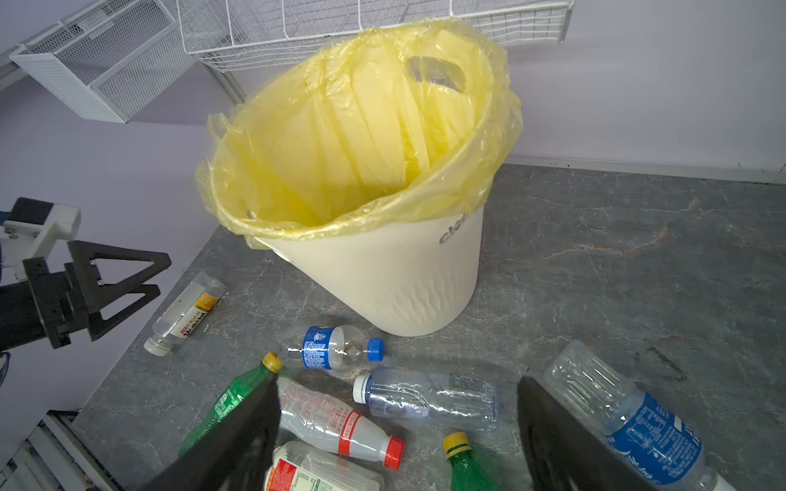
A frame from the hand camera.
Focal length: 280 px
[request] If you nudge a selection box from the green bottle at pixel x=236, y=389 to the white cap at pixel x=358, y=389 on this image using arrow keys, do you press right or left? Format: JSON
[reply] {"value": "right"}
[request] Which way should the green bottle at pixel x=236, y=389 slide to get closer to the centre of the photo, left or right? Format: JSON
[reply] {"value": "right"}
